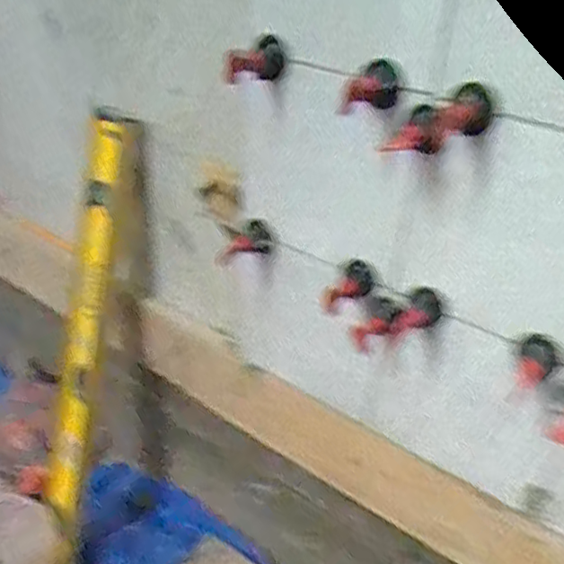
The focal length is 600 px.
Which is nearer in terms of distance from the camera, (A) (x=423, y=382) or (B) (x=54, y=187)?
(A) (x=423, y=382)

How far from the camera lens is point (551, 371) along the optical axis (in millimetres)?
411

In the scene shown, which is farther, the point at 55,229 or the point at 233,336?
the point at 55,229

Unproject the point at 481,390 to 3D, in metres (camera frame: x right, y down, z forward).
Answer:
(0.152, 0.082, 0.455)

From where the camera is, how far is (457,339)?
451 mm

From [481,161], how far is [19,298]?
849 millimetres

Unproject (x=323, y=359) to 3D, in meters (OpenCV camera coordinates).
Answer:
(0.038, 0.070, 0.539)

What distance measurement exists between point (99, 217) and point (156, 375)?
241mm

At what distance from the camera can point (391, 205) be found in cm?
43.8

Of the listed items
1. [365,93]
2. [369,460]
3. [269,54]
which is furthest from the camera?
[369,460]

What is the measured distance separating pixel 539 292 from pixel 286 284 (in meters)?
0.211

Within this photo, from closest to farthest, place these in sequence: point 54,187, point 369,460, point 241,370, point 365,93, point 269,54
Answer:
point 365,93 < point 269,54 < point 369,460 < point 241,370 < point 54,187

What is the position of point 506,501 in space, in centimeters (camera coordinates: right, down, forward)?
(18.3, 17.9, 48.6)

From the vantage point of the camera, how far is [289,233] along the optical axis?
1.650 ft

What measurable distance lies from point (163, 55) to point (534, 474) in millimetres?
466

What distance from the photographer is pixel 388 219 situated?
0.444m

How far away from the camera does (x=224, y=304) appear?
2.036 feet

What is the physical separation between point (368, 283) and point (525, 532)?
0.799 ft

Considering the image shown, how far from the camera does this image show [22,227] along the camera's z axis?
91.6 centimetres

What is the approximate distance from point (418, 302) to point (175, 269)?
29.7 cm

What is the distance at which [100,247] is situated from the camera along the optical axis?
2.162ft

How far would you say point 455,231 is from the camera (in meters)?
0.412

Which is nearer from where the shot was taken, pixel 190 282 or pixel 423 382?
pixel 423 382
